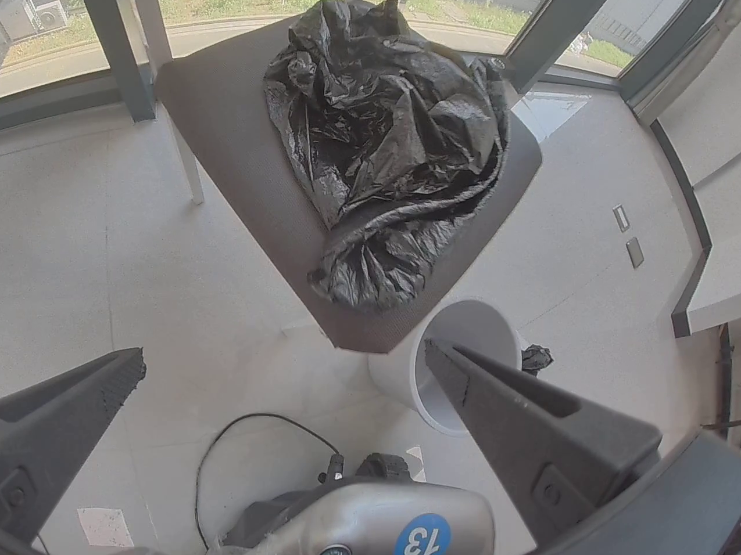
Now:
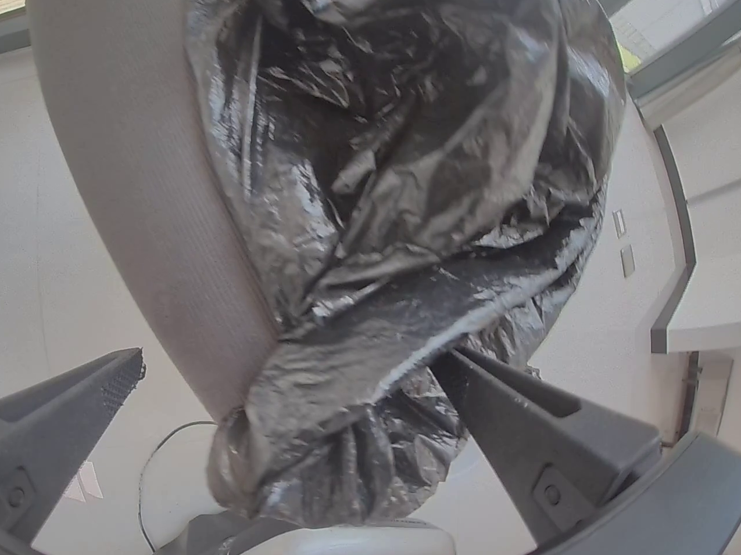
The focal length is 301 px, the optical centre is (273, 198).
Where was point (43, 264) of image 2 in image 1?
[112, 285]
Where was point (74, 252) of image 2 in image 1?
[140, 274]
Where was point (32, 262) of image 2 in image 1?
[103, 284]
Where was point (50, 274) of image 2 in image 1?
[119, 293]
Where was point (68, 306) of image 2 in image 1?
[135, 320]
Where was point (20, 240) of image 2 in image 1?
[91, 266]
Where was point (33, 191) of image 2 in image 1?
[102, 226]
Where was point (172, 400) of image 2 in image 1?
[227, 396]
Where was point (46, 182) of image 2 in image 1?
[113, 218]
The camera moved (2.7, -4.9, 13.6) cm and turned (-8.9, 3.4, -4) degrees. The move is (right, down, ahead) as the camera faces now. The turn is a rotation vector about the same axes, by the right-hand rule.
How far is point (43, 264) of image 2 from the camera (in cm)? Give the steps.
Same point in image 1: (112, 285)
Lens distortion: too large to triangulate
Estimated depth ~ 47.3 cm
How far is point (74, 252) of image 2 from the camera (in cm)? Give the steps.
Same point in image 1: (140, 274)
Lens distortion: too large to triangulate
Estimated depth ~ 49.0 cm
